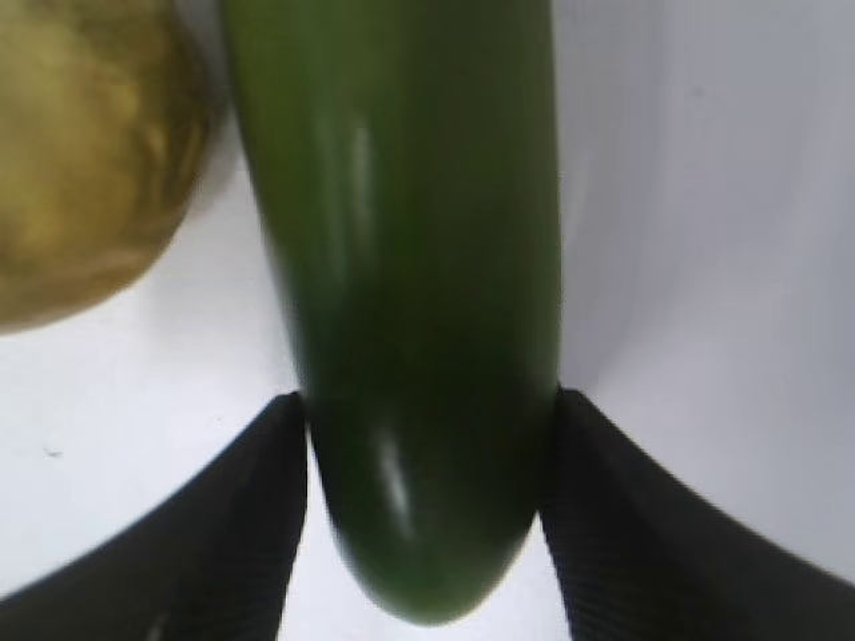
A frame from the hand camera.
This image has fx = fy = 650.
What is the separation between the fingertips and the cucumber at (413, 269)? Something like 4.3 cm.
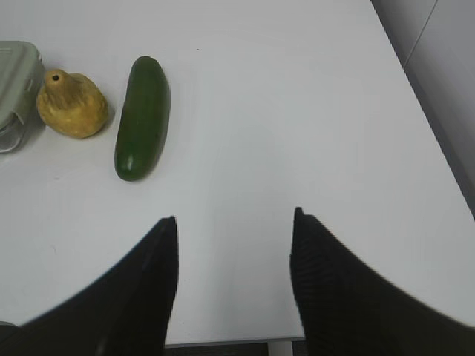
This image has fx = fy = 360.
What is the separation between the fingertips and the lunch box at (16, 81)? Something like 37.8 cm.
